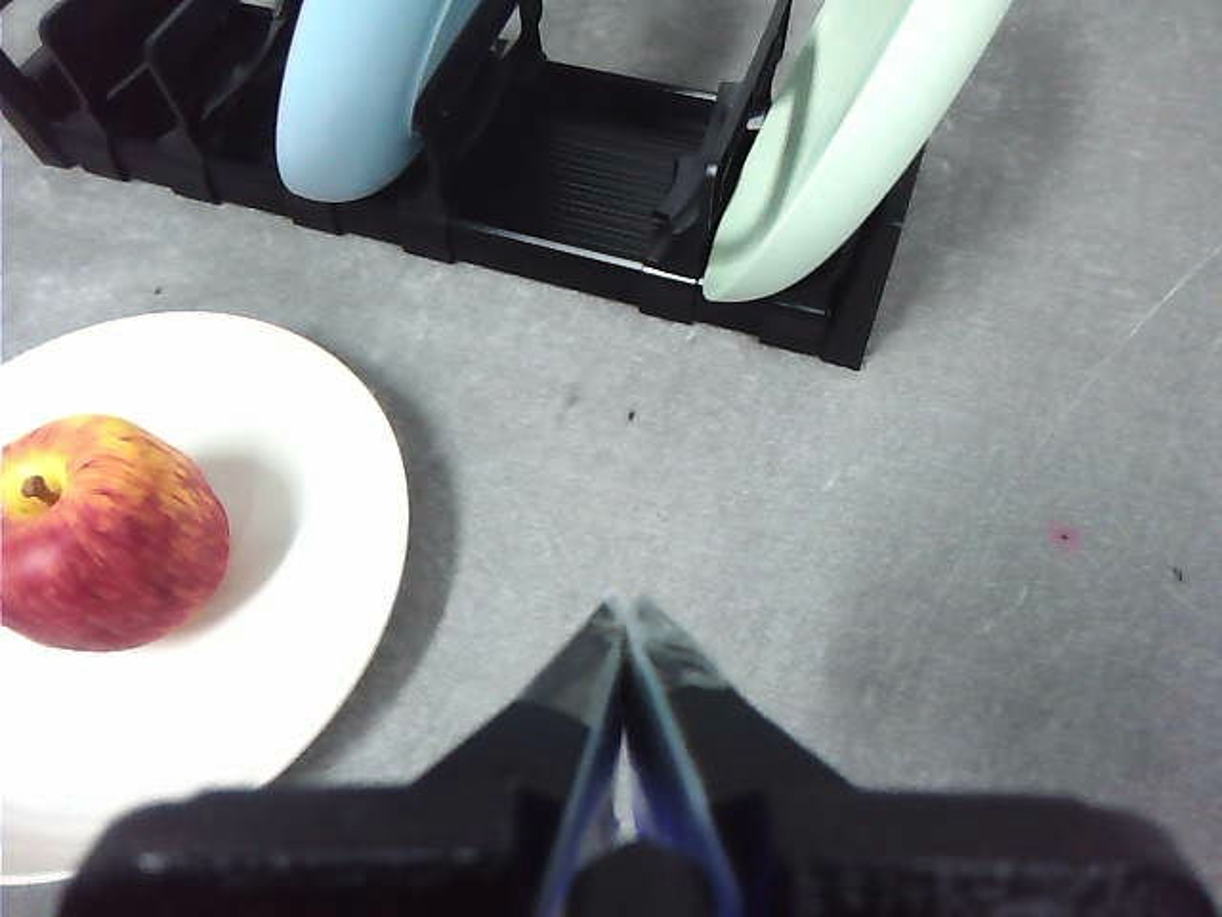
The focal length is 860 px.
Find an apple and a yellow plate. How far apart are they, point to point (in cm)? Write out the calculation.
Apple: pixel (102, 533), depth ~ 24.4 cm
Yellow plate: pixel (289, 633), depth ~ 29.1 cm
Gap across the image ~ 5.1 cm
Depth gap = 29.1 - 24.4 = 4.7 cm
Total distance = sqrt(gap across the image**2 + depth gap**2) = sqrt(5.1**2 + 4.7**2) = 6.9 cm
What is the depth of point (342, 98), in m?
0.26
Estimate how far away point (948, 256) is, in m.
0.36
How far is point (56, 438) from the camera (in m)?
0.26
